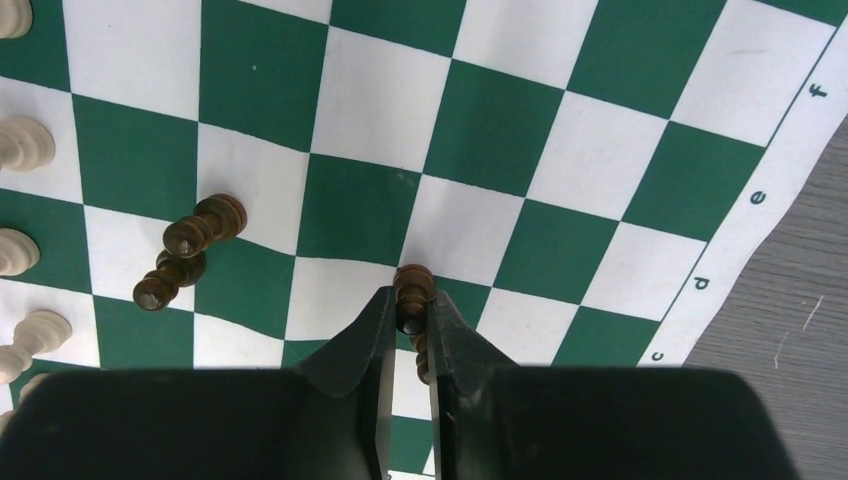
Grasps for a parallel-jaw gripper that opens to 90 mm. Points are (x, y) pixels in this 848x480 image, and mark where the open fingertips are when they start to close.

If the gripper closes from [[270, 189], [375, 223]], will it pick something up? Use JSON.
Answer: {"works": false, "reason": "misses"}

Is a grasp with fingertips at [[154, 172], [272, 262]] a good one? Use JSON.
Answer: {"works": true}

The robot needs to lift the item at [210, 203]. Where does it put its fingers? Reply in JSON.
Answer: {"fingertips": [[207, 183], [214, 250]]}

